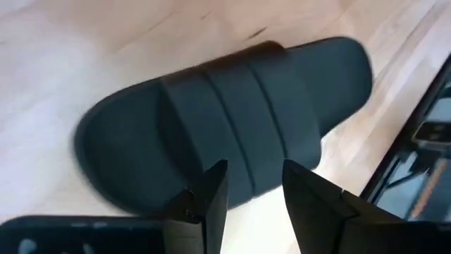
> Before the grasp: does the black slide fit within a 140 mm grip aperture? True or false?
True
